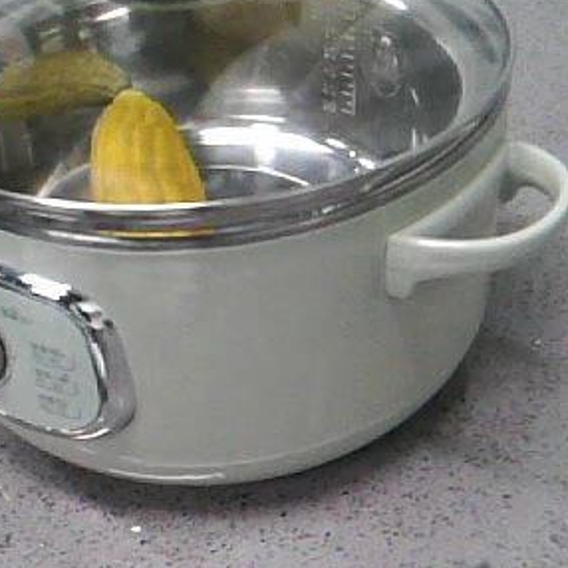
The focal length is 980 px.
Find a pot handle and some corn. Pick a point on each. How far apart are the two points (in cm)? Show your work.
Pot handle: at (418, 259), depth ≈ 31.3 cm
Corn: at (140, 163), depth ≈ 40.9 cm
Offset in the image plane ≈ 10.8 cm
Depth offset = 40.9 − 31.3 = 9.6 cm
Total distance = √(offset in the image plane² + depth offset²) = √(10.8² + 9.6²) = 14.4 cm
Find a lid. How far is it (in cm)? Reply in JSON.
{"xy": [320, 90], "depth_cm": 46.1}
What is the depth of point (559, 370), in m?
0.437
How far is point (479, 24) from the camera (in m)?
0.376
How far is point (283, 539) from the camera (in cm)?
38.4
